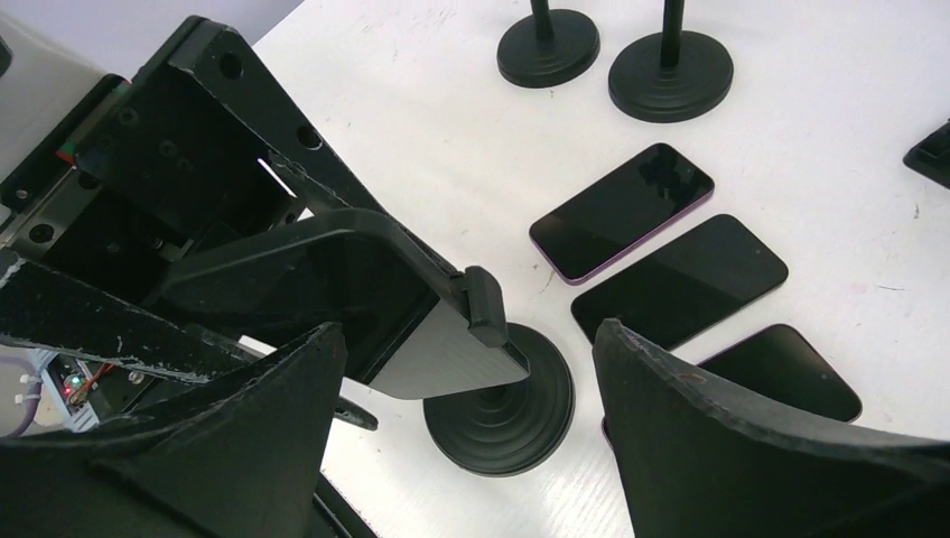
Q1. How deep is the phone stand near 500,426 relative to the fingertips, in the gripper's pointing direction?
A) 5.3 cm
B) 3.0 cm
A1. A

Q2. If the hand keeps moving straight where it points, how far until the fingertips are level with the black metal stand near 671,72?
A) 131.2 cm
B) 18.3 cm
C) 35.2 cm
D) 68.0 cm
A2. C

Q3. Measure the sideways offset of the black metal stand near 671,72 from the jaws.
A) right by 18.5 cm
B) left by 18.5 cm
A3. A

